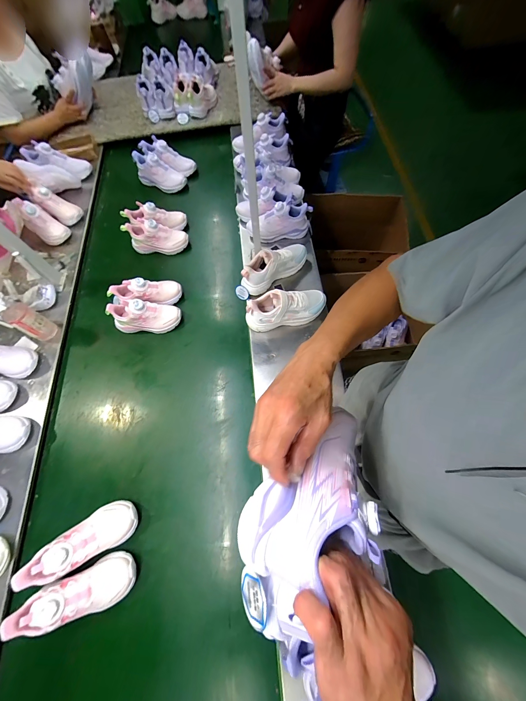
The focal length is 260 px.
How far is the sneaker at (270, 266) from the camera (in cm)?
76.0
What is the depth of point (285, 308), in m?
0.675
